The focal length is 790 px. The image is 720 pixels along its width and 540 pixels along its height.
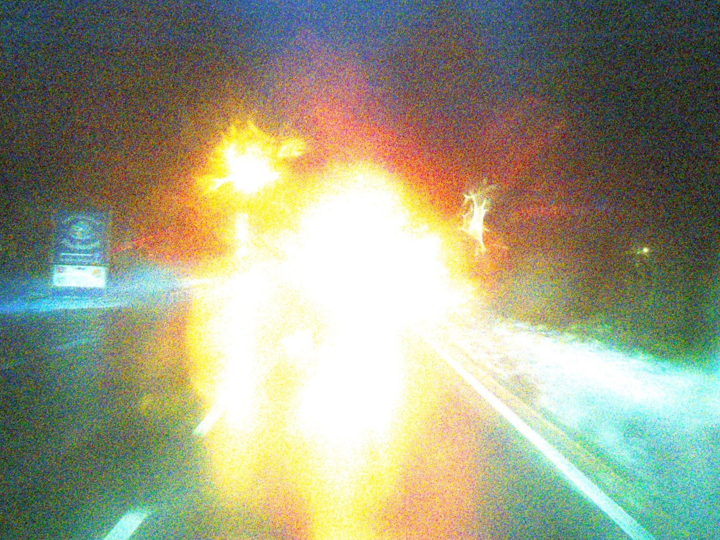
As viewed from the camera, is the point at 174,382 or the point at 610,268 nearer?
the point at 174,382

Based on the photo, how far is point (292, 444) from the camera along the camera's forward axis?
6.87 meters

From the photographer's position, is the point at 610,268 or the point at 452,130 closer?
the point at 610,268

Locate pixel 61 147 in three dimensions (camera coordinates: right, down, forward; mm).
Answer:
(-17304, -6793, 45785)

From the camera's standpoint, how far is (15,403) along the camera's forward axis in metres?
8.32

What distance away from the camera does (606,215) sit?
85.0ft

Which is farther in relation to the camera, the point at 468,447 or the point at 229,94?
the point at 229,94

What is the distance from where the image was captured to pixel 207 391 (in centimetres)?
903

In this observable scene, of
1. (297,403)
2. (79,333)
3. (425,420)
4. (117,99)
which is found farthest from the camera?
(117,99)

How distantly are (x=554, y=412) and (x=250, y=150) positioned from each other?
126ft

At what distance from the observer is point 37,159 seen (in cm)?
4611

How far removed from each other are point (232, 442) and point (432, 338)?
923cm

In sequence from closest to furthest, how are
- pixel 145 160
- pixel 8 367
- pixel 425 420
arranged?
1. pixel 425 420
2. pixel 8 367
3. pixel 145 160

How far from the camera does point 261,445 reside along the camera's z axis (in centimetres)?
670

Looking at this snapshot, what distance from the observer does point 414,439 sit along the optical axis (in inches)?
273

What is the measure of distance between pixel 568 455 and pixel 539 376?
380cm

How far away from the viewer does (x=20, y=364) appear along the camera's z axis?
35.9ft

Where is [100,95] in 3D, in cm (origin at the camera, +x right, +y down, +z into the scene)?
(-1455, -934, 4424)

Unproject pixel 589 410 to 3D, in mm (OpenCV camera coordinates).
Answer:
(2277, 1326, 7838)

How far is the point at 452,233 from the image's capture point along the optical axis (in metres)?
46.5

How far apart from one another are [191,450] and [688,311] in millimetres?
4255

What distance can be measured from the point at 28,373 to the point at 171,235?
3805 cm

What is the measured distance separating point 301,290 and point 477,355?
621 cm
